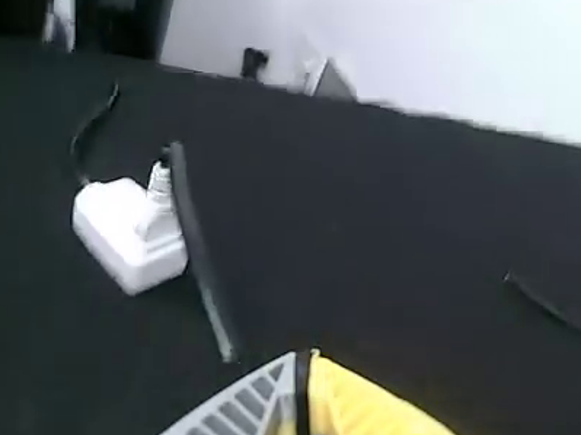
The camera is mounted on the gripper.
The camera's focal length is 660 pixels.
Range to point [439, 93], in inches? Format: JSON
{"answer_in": 40}
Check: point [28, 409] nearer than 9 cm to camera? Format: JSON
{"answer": false}
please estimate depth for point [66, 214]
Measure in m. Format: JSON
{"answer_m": 0.30}
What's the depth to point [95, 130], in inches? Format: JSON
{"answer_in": 14}
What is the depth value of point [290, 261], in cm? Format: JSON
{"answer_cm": 32}
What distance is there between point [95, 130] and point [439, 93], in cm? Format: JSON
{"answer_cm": 76}
